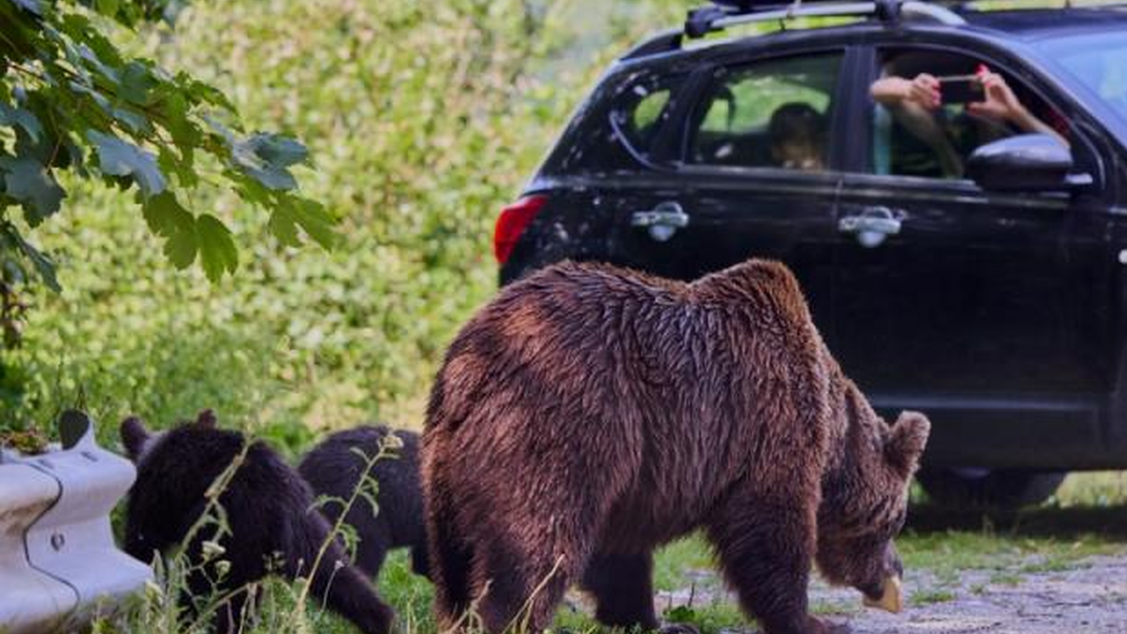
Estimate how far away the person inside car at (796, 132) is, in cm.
1985.9
